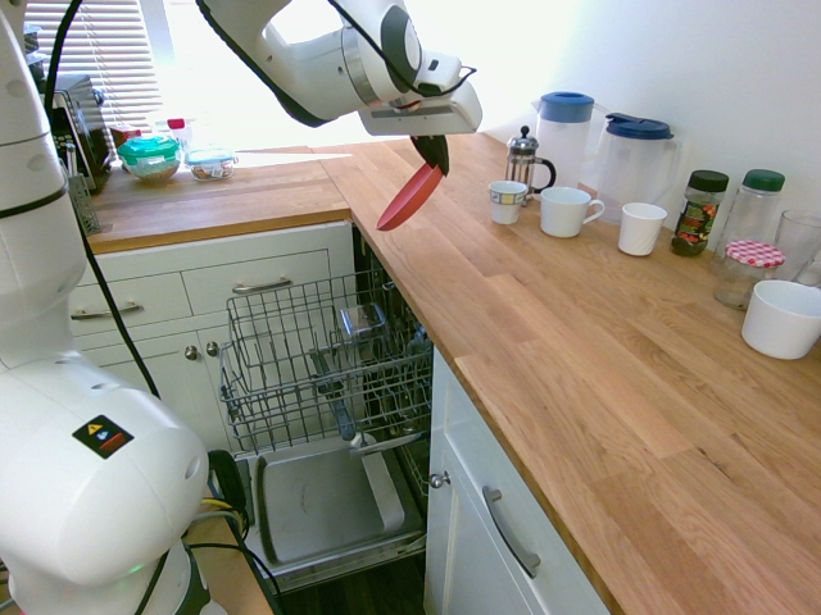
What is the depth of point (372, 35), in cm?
56.1
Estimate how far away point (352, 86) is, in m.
0.587
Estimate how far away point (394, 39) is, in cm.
56.3
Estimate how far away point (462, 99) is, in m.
0.692
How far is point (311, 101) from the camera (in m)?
0.609
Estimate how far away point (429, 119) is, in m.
0.749
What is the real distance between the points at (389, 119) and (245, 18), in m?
0.354
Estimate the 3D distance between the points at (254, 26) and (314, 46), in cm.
14.1
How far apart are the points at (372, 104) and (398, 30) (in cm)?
8.7
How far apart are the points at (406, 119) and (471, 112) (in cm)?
11.1
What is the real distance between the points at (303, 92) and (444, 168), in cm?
31.2
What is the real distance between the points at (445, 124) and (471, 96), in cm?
5.8
